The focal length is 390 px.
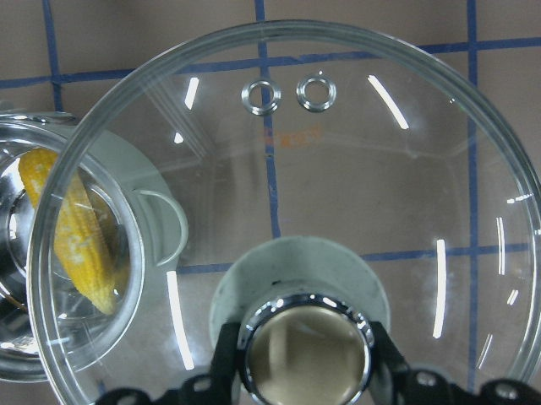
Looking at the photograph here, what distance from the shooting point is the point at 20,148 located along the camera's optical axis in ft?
1.258

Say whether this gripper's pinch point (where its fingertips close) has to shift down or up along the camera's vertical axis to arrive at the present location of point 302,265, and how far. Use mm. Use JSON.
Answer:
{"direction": "up", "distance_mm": 34}

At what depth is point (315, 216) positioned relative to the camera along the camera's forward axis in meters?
0.470

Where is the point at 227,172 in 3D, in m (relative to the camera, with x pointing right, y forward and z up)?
(-0.053, 0.466, 0.036)

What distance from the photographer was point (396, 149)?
0.454 metres

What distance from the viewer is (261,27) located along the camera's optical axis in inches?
6.90

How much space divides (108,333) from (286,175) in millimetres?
249

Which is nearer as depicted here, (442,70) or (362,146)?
(442,70)

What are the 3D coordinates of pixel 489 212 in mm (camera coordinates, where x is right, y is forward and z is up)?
(256, 464, -11)

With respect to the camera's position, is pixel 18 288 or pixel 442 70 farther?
pixel 18 288

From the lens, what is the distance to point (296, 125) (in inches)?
17.89

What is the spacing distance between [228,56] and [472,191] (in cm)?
32.3

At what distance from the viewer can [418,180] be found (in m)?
0.461

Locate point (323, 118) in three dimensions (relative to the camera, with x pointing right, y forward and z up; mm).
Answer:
(59, 451, 97)

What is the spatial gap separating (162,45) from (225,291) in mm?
379

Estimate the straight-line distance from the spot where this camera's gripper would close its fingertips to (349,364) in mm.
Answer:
37

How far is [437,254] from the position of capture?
0.472 m

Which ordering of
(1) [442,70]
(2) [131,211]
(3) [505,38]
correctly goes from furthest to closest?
(3) [505,38] → (2) [131,211] → (1) [442,70]

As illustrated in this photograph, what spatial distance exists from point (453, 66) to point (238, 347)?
429 millimetres

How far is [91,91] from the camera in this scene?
0.455 metres

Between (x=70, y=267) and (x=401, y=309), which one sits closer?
(x=70, y=267)

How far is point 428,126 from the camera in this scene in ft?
1.443

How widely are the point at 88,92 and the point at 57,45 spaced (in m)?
0.062

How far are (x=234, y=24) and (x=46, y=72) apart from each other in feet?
0.736

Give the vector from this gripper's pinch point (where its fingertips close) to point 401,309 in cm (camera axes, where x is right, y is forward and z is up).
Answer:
(14.6, 32.2, -7.3)

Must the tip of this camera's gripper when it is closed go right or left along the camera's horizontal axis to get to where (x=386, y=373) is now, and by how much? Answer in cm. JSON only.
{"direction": "right", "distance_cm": 2.4}

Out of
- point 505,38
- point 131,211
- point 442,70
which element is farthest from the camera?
point 505,38
